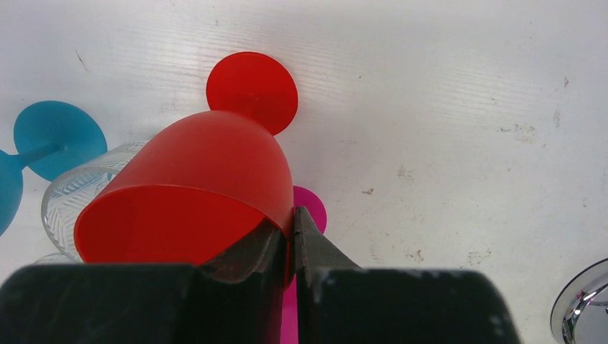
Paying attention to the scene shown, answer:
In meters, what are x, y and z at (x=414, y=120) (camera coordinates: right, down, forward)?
(0.103, -0.051, 0.284)

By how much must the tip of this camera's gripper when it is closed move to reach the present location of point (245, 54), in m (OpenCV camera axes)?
(-0.040, -0.112, 0.095)

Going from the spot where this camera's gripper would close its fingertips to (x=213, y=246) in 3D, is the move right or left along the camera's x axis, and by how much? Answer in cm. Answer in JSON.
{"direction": "left", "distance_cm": 3.7}

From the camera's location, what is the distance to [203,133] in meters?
0.129

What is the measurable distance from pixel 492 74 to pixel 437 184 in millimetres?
111

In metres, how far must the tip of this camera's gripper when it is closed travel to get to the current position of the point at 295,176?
0.145

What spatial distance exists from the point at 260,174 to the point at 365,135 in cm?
18.3

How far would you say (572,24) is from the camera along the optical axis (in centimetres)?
26.5

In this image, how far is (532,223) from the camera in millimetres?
330

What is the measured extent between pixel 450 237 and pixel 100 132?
0.355 meters

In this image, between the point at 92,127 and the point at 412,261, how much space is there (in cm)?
33.7

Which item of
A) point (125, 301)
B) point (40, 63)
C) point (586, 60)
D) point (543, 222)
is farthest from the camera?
point (543, 222)

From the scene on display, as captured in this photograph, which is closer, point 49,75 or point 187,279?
point 187,279

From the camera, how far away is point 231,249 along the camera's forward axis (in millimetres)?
90

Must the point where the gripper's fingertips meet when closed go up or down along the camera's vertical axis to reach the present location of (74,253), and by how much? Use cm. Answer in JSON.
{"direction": "down", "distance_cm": 2.9}

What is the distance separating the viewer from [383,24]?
25.5 centimetres

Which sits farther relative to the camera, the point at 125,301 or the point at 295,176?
the point at 295,176

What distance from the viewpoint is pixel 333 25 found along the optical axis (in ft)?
0.828

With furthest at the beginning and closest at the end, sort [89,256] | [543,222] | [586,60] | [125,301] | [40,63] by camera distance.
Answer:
1. [543,222]
2. [586,60]
3. [40,63]
4. [89,256]
5. [125,301]

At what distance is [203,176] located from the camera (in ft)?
0.336

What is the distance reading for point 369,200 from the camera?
0.307 meters

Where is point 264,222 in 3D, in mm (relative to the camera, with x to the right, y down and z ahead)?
(-14, 17, 114)

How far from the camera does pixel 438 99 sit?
0.915ft

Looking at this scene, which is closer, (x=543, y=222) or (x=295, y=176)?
(x=295, y=176)

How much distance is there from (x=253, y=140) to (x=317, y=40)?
153 millimetres

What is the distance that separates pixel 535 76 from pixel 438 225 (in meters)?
0.164

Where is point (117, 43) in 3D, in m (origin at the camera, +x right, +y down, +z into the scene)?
(-0.148, -0.106, 0.246)
